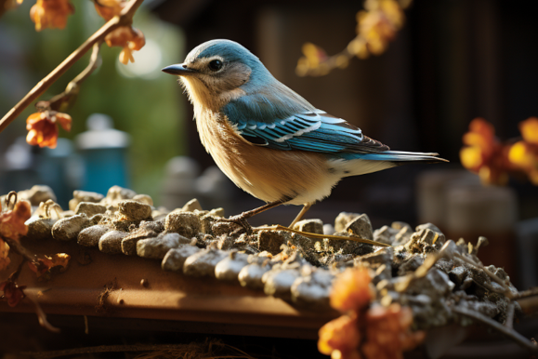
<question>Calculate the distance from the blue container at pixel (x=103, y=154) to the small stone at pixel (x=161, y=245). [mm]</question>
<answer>862</answer>
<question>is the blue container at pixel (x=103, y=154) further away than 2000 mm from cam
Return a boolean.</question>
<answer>false</answer>
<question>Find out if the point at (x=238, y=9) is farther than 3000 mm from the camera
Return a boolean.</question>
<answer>false</answer>
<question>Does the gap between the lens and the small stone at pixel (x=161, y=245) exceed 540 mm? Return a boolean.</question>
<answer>false</answer>
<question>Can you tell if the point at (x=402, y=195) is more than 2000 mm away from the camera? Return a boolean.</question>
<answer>false</answer>
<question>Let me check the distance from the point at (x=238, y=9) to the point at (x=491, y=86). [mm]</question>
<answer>429</answer>
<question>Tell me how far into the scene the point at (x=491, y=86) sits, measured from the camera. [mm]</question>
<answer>946</answer>
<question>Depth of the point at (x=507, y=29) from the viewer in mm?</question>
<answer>991</answer>
